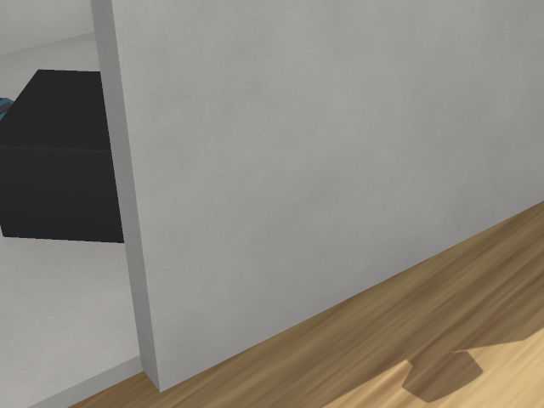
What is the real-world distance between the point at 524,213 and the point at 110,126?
0.714 ft

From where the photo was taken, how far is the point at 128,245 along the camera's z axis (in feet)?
0.808

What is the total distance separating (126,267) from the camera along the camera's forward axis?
32.0 centimetres

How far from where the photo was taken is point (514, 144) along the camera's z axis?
32.9 cm

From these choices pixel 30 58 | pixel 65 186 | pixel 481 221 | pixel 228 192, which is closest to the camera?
pixel 228 192

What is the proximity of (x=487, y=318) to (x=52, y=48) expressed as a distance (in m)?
0.323

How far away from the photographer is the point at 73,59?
18.87 inches

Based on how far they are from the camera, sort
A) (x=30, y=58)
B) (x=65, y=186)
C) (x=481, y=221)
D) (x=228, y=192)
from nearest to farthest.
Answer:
(x=228, y=192), (x=65, y=186), (x=481, y=221), (x=30, y=58)

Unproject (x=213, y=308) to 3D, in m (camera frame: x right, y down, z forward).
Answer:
(-0.020, 0.036, 0.268)

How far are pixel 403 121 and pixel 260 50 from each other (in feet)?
0.245

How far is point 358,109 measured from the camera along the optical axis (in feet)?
0.858

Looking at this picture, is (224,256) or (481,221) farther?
(481,221)

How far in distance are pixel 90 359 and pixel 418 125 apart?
0.145 meters

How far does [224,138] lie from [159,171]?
0.89 inches

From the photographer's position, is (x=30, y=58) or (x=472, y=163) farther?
(x=30, y=58)

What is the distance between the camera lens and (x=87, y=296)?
0.305 meters

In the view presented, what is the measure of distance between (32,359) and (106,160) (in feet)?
0.264

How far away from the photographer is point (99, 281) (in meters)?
0.312

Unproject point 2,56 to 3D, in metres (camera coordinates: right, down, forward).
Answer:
(-0.166, -0.091, 0.483)

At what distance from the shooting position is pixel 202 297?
0.262 m

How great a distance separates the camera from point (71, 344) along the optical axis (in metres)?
0.284

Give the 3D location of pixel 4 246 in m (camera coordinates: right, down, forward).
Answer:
(-0.113, 0.018, 0.330)

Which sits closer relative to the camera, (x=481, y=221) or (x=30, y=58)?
(x=481, y=221)
